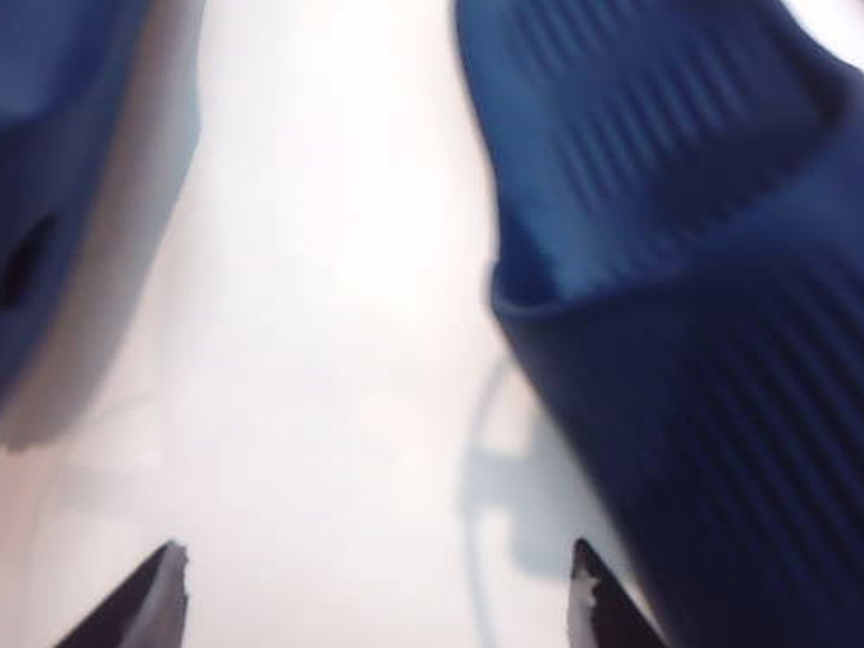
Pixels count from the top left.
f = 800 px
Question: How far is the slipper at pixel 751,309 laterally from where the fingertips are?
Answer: 6.3 centimetres to the right

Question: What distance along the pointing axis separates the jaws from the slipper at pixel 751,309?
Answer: 6.1 centimetres

